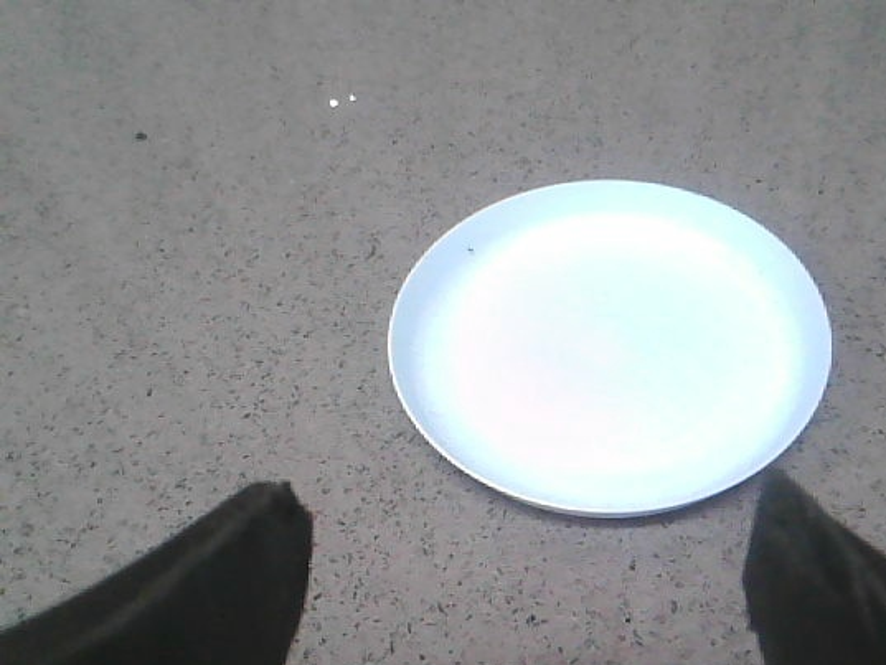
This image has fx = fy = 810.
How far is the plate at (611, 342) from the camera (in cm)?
33.2
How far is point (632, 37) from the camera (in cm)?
52.4
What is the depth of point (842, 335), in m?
0.357
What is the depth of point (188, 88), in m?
0.515
